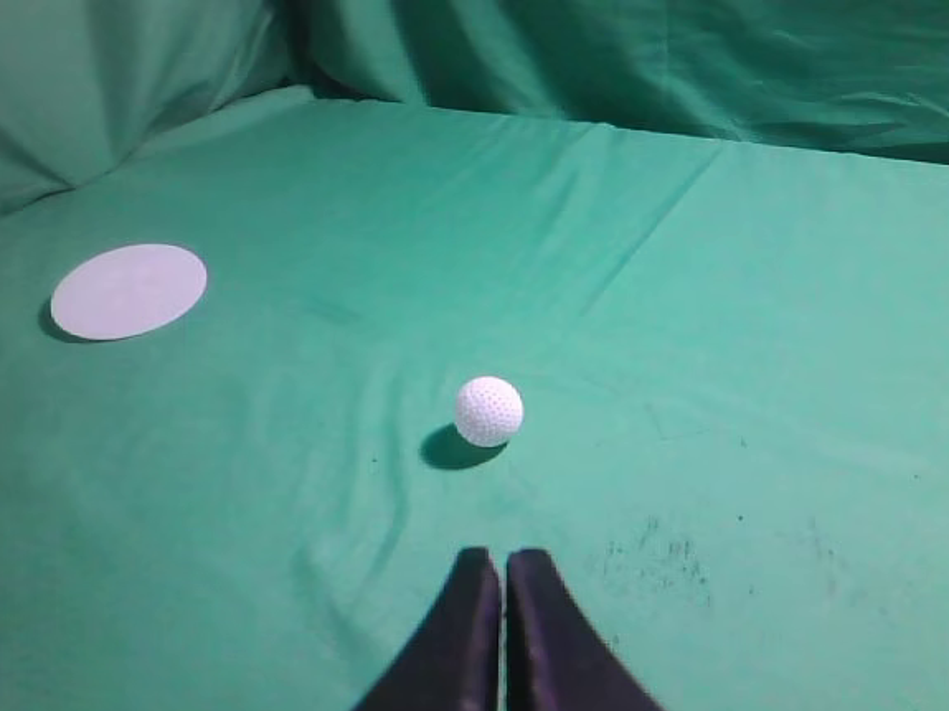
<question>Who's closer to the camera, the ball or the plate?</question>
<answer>ball</answer>
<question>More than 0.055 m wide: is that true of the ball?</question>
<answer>Nope.</answer>
